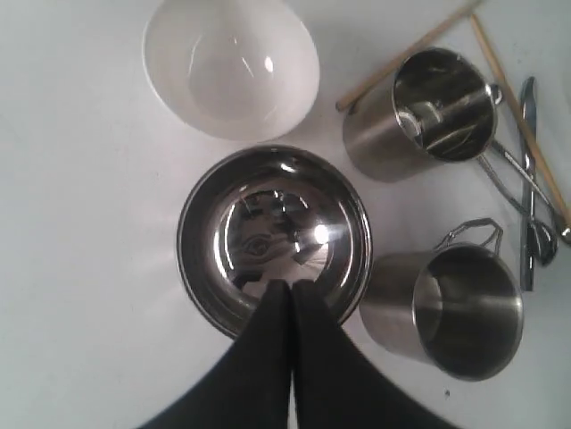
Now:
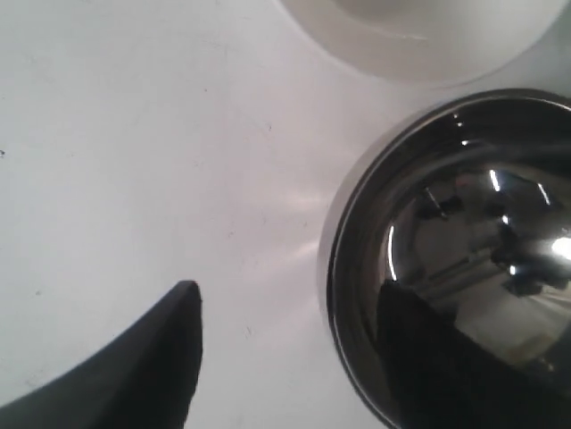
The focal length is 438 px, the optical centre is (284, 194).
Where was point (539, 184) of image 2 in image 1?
[300, 197]
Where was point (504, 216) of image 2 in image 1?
[285, 216]
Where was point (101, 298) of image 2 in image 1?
[27, 281]
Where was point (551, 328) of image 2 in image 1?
[314, 276]
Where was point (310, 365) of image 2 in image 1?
[178, 337]
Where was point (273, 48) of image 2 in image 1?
[162, 130]
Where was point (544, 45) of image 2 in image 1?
[326, 140]
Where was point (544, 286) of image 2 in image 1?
[311, 255]
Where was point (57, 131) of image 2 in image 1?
[14, 169]
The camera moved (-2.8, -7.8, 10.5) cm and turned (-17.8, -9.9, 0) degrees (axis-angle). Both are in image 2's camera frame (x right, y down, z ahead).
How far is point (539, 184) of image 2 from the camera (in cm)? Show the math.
Same point in image 1: (300, 197)
Lens distortion: small
Without the rotation = (300, 197) rotated by (17.8, 9.9, 0) degrees = (380, 55)
Shift in x = 380 - 539 = -159 px
Pixels from centre = 380 - 284 = 96 px
Depth = (focal length * move right - pixels from centre * move ahead) / shift = (438 * (-2.8) - 96 * 10.5) / (-159) = (-1226.4 - 1008) / (-159) = -2234.4 / (-159) = 14.1 cm
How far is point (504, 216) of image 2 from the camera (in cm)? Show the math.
Same point in image 1: (285, 216)
Lens distortion: small
Without the rotation = (285, 216) rotated by (17.8, 9.9, 0) degrees = (363, 76)
Shift in x = 363 - 504 = -141 px
Pixels from centre = 363 - 284 = 79 px
Depth = (focal length * move right - pixels from centre * move ahead) / shift = (438 * (-2.8) - 79 * 10.5) / (-141) = (-1226.4 - 829.5) / (-141) = -2055.9 / (-141) = 14.6 cm
